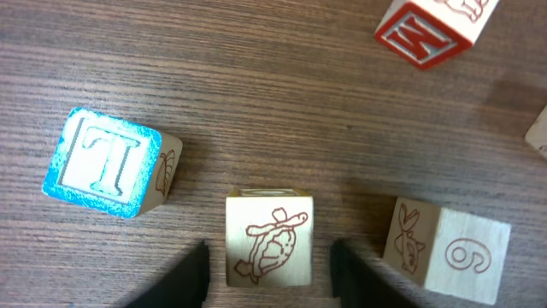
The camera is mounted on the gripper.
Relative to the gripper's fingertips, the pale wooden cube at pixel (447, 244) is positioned 2.4 inches right, 0.1 inches up and 0.0 inches forward.
